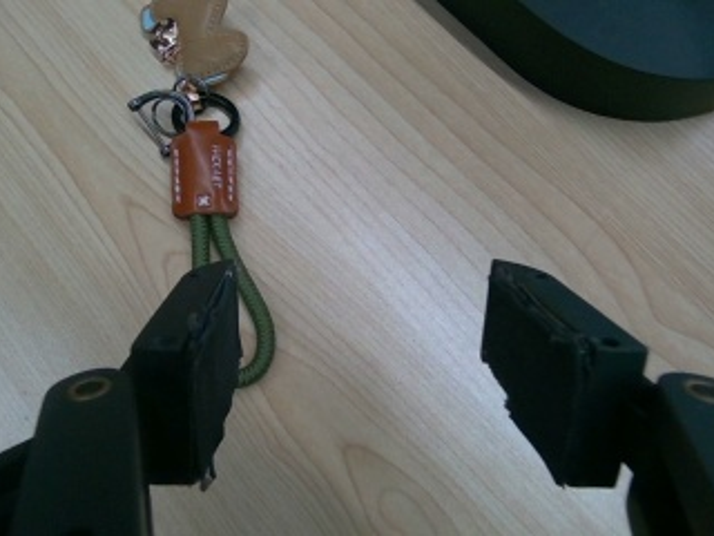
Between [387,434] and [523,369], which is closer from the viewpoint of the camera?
[523,369]

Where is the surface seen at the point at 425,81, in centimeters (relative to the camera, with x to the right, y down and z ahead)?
(2.9, -8.0, 21.2)

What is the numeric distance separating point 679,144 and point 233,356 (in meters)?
0.21

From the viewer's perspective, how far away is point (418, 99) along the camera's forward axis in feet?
0.69

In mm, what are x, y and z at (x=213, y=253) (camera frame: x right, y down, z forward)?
(-56, -6, 184)

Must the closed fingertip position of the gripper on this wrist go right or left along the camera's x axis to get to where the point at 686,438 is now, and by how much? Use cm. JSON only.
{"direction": "right", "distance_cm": 3.9}

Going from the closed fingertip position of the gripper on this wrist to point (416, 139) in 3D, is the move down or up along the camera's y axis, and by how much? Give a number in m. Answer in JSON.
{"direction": "up", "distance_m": 0.062}

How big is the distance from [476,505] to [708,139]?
176mm

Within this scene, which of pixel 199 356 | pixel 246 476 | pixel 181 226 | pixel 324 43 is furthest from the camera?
pixel 324 43

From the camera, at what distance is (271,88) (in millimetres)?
207

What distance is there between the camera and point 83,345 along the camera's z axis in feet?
0.57

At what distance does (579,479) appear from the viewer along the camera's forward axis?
77 mm

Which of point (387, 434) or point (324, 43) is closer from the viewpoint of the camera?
point (387, 434)

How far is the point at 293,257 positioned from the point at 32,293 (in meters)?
0.10

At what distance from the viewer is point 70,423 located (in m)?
0.06

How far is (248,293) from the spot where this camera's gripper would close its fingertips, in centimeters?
7.9

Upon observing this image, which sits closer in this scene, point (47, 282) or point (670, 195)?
point (47, 282)

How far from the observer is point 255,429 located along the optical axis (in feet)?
0.56

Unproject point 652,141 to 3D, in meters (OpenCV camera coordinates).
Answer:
(0.122, -0.052, 0.210)

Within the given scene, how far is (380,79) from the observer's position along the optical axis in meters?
0.21

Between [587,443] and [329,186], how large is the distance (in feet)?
0.47

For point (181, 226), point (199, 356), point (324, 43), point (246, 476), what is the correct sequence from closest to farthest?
point (199, 356)
point (246, 476)
point (181, 226)
point (324, 43)

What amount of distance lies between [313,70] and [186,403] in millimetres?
177

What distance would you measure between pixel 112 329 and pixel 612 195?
0.20 m

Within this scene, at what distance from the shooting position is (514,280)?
0.305 ft

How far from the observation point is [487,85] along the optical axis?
21.3 centimetres

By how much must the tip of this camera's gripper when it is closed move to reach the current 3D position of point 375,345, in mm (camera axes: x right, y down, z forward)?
(7, 20, 70)
